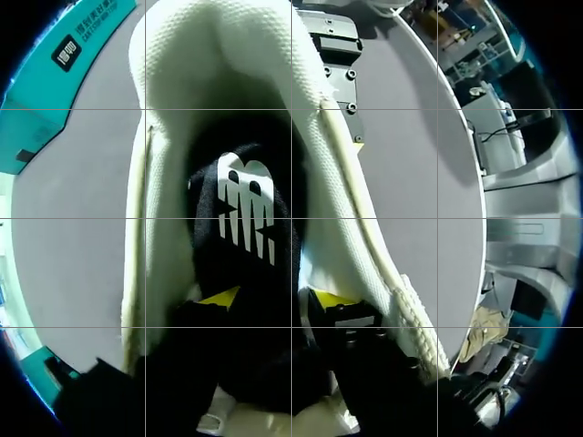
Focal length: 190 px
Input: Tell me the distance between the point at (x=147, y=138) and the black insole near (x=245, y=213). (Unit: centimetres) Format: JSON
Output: {"result_cm": 6.0}
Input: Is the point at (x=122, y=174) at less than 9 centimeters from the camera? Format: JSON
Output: {"result": false}
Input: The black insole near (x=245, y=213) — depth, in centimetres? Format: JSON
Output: {"result_cm": 9.5}
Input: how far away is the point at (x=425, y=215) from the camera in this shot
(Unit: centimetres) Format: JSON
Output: {"result_cm": 16.0}
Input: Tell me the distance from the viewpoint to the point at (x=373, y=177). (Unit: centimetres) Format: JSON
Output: {"result_cm": 15.1}
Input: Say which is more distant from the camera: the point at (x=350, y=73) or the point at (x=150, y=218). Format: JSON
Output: {"result": "point at (x=350, y=73)"}
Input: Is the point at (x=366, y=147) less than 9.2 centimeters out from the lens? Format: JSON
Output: {"result": false}
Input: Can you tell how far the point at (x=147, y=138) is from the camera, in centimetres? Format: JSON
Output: {"result_cm": 4.5}
